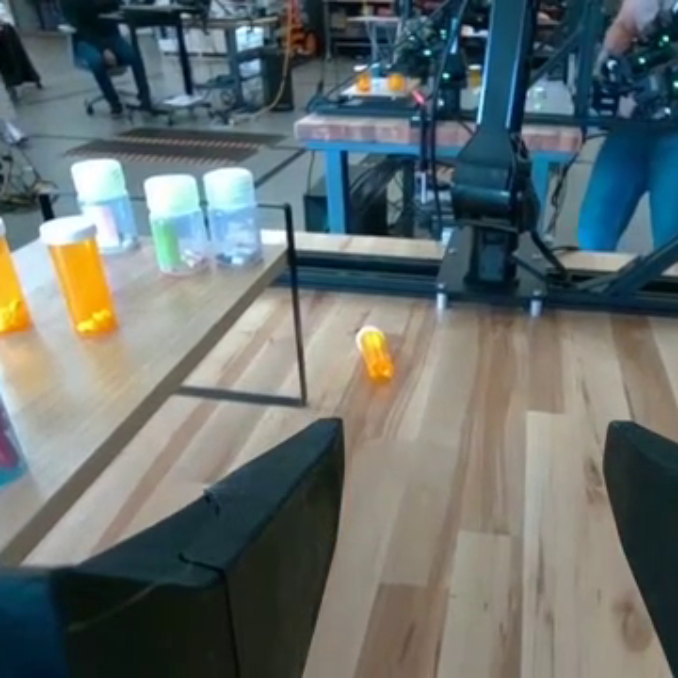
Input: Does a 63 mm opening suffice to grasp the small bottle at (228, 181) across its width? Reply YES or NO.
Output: YES
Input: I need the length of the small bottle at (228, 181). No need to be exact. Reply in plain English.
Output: I'd say 67 mm.
